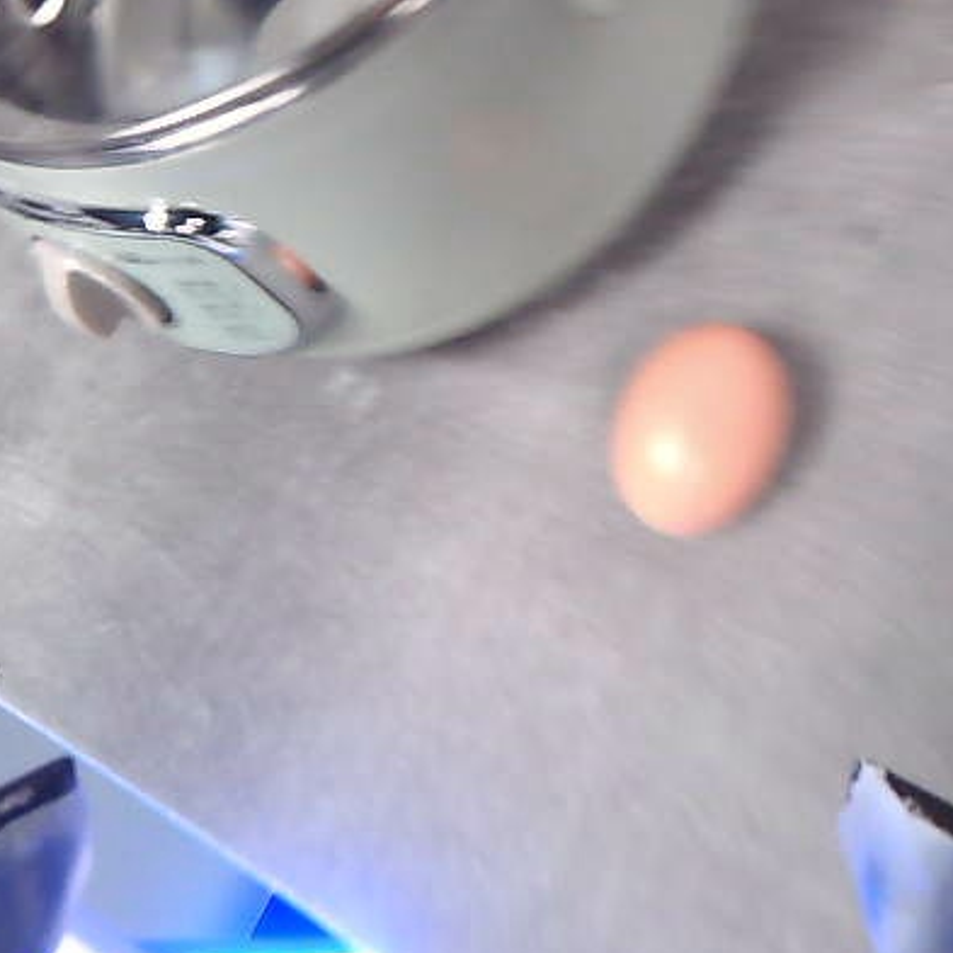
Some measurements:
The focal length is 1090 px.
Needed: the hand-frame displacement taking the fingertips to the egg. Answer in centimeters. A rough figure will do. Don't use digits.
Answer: right six centimetres, then up zero centimetres, then forward seventeen centimetres
